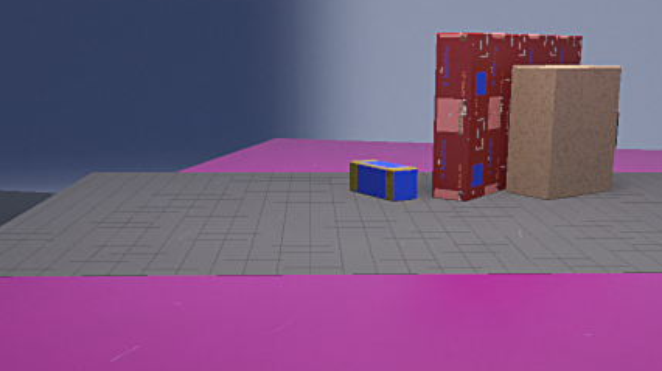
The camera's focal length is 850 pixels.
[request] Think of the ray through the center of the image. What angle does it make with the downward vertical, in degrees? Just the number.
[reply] 81
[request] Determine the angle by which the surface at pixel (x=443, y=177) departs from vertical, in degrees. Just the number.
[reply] 0
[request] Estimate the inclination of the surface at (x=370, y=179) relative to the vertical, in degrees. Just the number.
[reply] 0
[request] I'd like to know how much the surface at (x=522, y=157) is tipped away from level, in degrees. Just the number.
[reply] 90
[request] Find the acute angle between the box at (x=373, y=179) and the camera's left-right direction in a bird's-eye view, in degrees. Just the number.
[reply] 57
